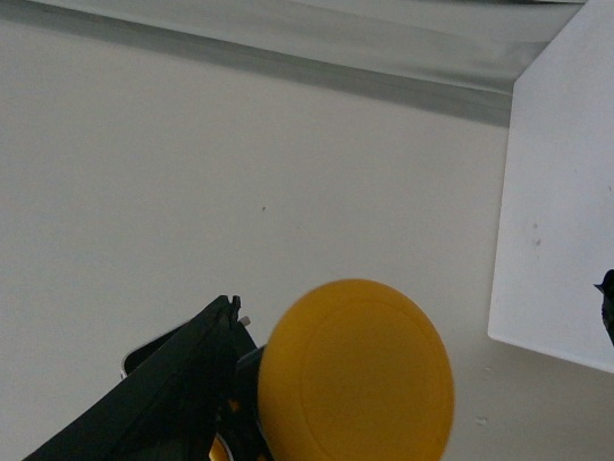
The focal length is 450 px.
So how far away from us is the yellow button at column 356, row 384 in this picture? In centimetres, please. Number only.
Answer:
7.7
Quick one: lateral offset from the jaws to the yellow button at column 356, row 384? In centimetres, please. Number only. Positive means right.
Answer:
-0.9
